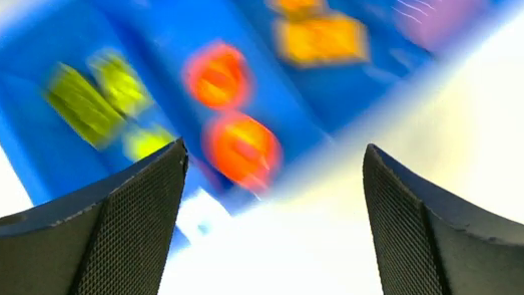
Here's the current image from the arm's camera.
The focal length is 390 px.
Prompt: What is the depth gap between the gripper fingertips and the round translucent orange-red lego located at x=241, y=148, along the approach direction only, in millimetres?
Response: Around 81 mm

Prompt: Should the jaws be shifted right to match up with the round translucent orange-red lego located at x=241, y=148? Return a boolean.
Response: False

